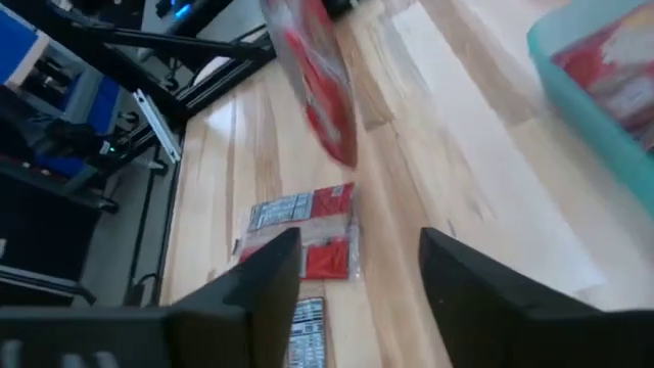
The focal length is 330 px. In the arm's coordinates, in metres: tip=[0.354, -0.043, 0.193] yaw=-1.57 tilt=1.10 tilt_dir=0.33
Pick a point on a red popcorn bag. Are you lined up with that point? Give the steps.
Red popcorn bag: pixel (300, 27)
Spot straight below the gripper: (487, 349)
Gap right in the picture ≈ -0.020 m
Gap up in the picture ≈ 0.123 m
Picture right, in the arm's axes = (cos(yaw), sin(yaw)) = (cos(-1.57), sin(-1.57)) = (0.001, -1.000)
Picture up, in the arm's axes = (-sin(yaw), cos(yaw)) = (1.000, 0.001)
Move = gap right * picture right + gap up * picture up = -0.020 * (0.001, -1.000) + 0.123 * (1.000, 0.001) = (0.123, 0.020) m
Target = tip + move = (0.354, -0.043) + (0.123, 0.020) = (0.477, -0.023) m
Length of the move = sqrt(0.123^2 + 0.020^2) = 0.125 m
Lined up (within 0.02 m)? 0.125 >= 0.02, so no
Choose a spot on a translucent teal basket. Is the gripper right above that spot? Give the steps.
Translucent teal basket: pixel (573, 21)
Spot straight below the gripper: (487, 349)
Gap right in the picture ≈ 0.141 m
Gap up in the picture ≈ 0.225 m
Picture right, in the arm's axes = (cos(yaw), sin(yaw)) = (cos(-1.57), sin(-1.57)) = (0.001, -1.000)
Picture up, in the arm's axes = (-sin(yaw), cos(yaw)) = (1.000, 0.001)
Move = gap right * picture right + gap up * picture up = 0.141 * (0.001, -1.000) + 0.225 * (1.000, 0.001) = (0.225, -0.141) m
Target = tip + move = (0.354, -0.043) + (0.225, -0.141) = (0.579, -0.184) m
Length of the move = sqrt(0.225^2 + (-0.141)^2) = 0.266 m
Lined up (within 0.02 m)? 0.266 >= 0.02, so no
